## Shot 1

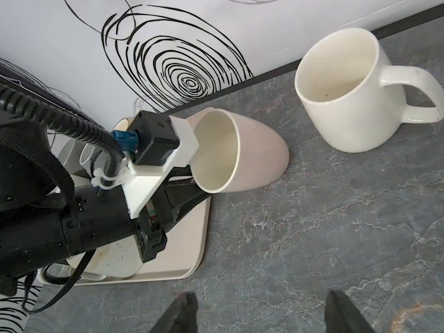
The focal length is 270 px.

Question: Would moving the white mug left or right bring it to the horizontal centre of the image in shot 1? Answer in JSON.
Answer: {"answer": "left"}

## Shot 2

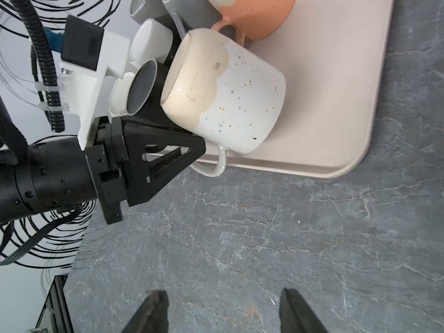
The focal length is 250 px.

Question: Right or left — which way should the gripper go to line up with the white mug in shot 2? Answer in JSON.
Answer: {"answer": "left"}

